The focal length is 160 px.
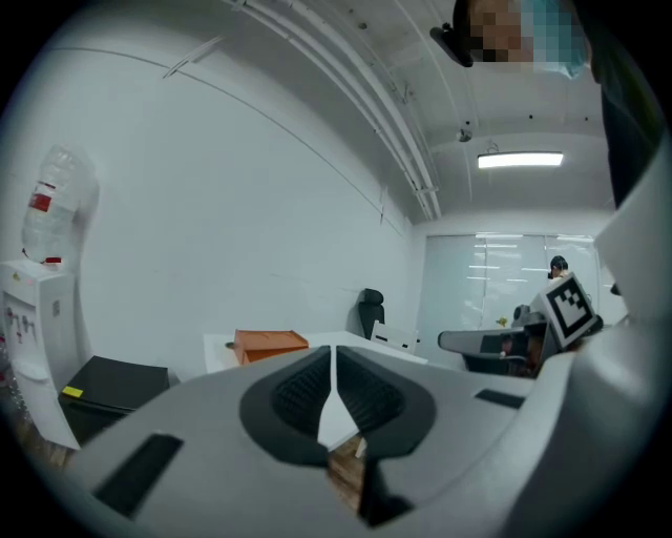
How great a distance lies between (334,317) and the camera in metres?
1.45

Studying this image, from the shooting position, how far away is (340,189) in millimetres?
1458

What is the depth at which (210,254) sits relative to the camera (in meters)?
0.72

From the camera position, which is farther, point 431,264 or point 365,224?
point 431,264

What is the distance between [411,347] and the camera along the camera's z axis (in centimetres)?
103.1

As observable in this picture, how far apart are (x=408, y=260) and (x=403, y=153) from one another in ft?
6.29

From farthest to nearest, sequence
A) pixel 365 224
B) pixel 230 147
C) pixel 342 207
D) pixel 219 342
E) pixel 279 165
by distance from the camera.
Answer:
pixel 365 224
pixel 342 207
pixel 279 165
pixel 230 147
pixel 219 342

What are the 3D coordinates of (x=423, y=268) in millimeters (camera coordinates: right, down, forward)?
(1726, 0, 2873)

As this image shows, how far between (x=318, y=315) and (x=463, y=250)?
287.0cm

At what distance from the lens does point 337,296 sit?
1.47m

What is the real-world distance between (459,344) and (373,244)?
1.85 metres

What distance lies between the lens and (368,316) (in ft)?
5.29

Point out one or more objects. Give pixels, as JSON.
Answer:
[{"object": "water dispenser", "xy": [36, 304]}, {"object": "glazed partition", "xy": [492, 283]}]

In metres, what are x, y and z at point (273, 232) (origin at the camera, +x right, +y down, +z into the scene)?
(-0.411, -0.237, 0.994)

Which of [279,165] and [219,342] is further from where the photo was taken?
[279,165]

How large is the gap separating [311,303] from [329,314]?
0.811ft

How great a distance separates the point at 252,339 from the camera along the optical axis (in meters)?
0.48

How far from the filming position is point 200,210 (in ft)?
2.18
